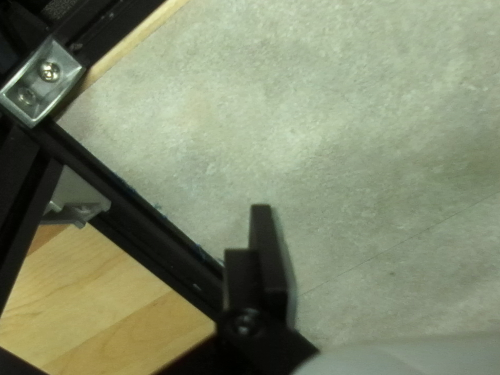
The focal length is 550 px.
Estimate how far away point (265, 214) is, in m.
0.138
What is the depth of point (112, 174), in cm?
26.5
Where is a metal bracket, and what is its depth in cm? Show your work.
Pixel: (47, 74)
Edge pixels: (13, 113), (69, 52)
Apparent span = sqrt((69 - 13)^2 + (113 - 52)^2) = 83 px
Real span: about 3.4 cm
Distance from the camera = focal length * real span / apparent span = 550 * 3.4 / 83 = 22.5 cm
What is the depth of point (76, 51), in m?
0.231
